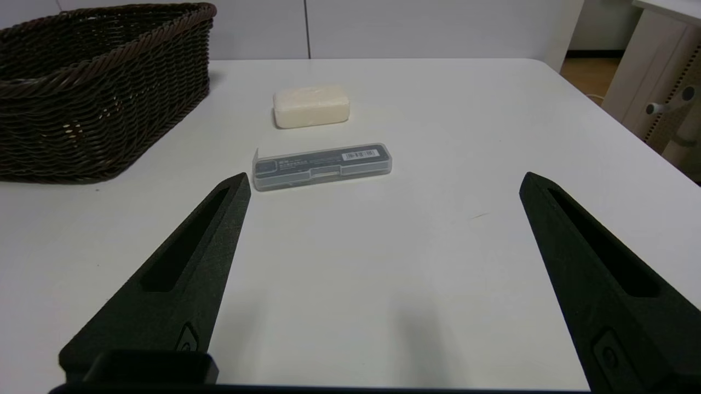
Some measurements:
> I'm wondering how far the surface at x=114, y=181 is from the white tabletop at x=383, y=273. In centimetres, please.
The white tabletop at x=383, y=273 and the surface at x=114, y=181 are 29.5 centimetres apart.
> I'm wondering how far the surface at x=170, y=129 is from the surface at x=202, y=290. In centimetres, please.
The surface at x=202, y=290 and the surface at x=170, y=129 are 42.2 centimetres apart.
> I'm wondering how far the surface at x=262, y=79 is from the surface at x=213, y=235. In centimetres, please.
The surface at x=213, y=235 and the surface at x=262, y=79 are 54.3 centimetres apart.
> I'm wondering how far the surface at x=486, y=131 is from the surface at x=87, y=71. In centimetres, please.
The surface at x=87, y=71 and the surface at x=486, y=131 are 40.8 centimetres apart.
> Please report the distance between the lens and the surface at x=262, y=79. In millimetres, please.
The depth of the surface at x=262, y=79 is 589 millimetres.
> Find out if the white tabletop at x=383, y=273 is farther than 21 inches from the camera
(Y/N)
N
